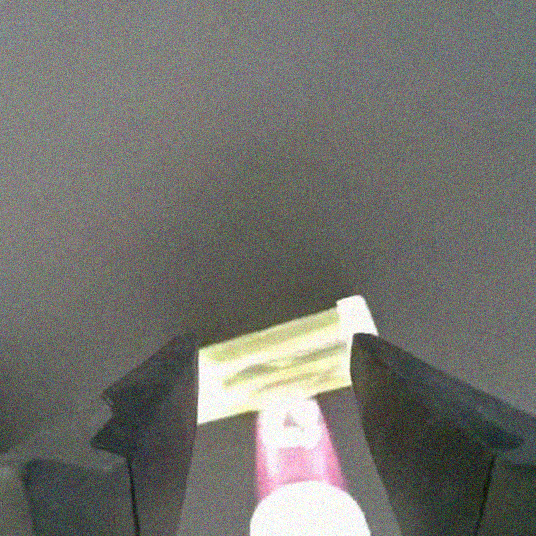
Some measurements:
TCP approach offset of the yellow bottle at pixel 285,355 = 3 cm
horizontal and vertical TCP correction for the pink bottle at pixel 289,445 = Right: 1 cm, then down: 3 cm
